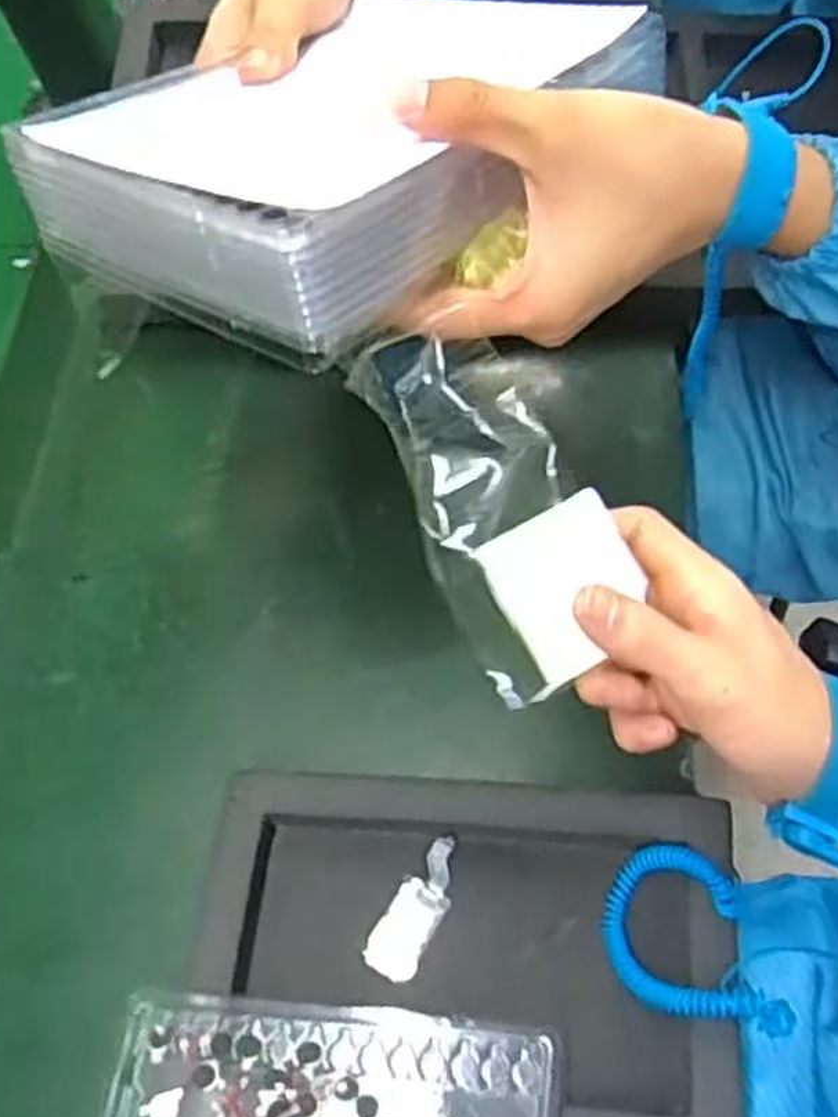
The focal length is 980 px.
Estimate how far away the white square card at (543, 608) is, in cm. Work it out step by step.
Edges: (523, 522), (600, 665)
Real size: about 6.1 cm
Apparent size = sqrt((600 - 523)^2 + (665 - 522)^2) = 162 px
Distance from the camera = focal length * real size / apparent size = 980 * 6.1 / 162 = 36.9 cm
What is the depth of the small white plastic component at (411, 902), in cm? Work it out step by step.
Edges: (451, 837), (380, 977)
Real size: about 6.8 cm
Apparent size = sqrt((451 - 380)^2 + (977 - 837)^2) = 157 px
Distance from the camera = focal length * real size / apparent size = 980 * 6.8 / 157 = 42.4 cm
